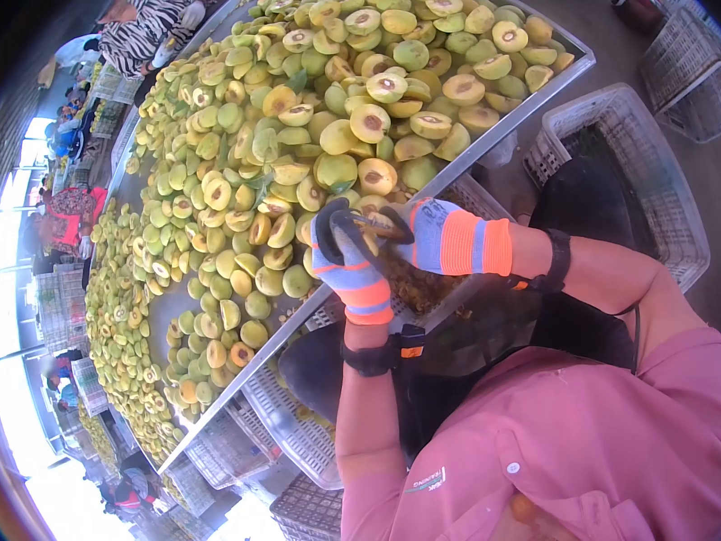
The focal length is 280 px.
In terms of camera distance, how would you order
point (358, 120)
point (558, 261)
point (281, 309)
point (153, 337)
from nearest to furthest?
1. point (558, 261)
2. point (358, 120)
3. point (281, 309)
4. point (153, 337)

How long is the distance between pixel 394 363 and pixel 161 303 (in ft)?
2.51

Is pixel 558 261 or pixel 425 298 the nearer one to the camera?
pixel 558 261

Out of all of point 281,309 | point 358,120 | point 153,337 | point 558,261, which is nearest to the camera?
point 558,261

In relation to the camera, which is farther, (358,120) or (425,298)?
(425,298)

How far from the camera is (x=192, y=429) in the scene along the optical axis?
65.4cm

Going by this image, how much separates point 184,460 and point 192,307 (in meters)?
1.74

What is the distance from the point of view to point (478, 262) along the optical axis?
24.9cm

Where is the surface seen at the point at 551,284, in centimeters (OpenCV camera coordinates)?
(19.7, 1.2, 23.8)

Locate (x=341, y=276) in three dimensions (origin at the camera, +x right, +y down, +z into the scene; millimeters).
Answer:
(-20, 6, 287)

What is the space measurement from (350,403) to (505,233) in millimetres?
273

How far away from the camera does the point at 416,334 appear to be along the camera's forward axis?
328 mm

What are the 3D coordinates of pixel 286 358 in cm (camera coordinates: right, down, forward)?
(-11.4, 13.1, 39.5)

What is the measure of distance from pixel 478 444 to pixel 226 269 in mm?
534

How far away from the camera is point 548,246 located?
0.737ft

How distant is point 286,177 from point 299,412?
76.2 cm

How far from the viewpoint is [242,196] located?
0.48 m

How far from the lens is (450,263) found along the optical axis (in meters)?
0.26

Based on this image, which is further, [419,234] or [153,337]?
[153,337]

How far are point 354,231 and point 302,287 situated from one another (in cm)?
23.4

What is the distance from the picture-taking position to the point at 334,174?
0.40 m

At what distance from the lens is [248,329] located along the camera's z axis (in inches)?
20.44

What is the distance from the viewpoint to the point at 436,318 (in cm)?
55.8
